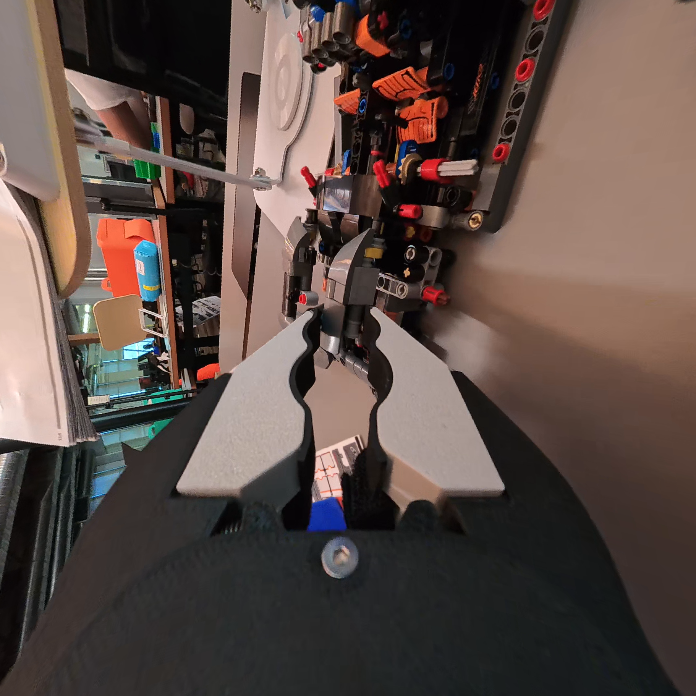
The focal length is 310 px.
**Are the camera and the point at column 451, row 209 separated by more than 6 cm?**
Yep.

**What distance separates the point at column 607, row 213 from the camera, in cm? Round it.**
10 cm.

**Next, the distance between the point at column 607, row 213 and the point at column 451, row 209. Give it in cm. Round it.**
5 cm.

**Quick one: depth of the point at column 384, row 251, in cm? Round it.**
14 cm.

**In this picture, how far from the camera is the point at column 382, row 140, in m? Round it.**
0.14 m.

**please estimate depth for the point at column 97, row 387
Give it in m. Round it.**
4.90 m.

